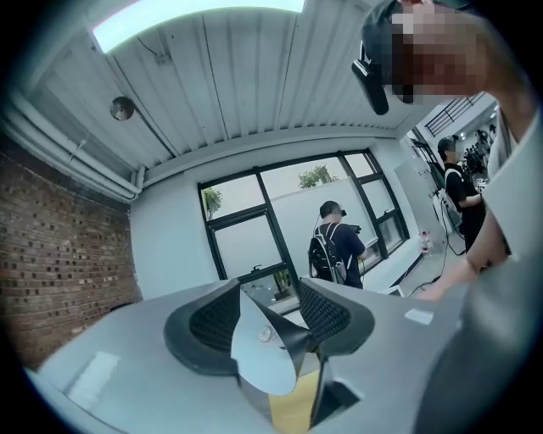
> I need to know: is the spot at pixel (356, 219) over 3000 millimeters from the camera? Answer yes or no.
no
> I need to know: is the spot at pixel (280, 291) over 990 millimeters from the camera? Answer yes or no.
yes
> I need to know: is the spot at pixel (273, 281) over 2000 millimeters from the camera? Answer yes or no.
no
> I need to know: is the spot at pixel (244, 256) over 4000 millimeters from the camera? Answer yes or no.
no
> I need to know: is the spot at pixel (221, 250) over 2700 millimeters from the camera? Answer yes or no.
no
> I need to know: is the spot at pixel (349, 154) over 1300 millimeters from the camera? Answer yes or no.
yes
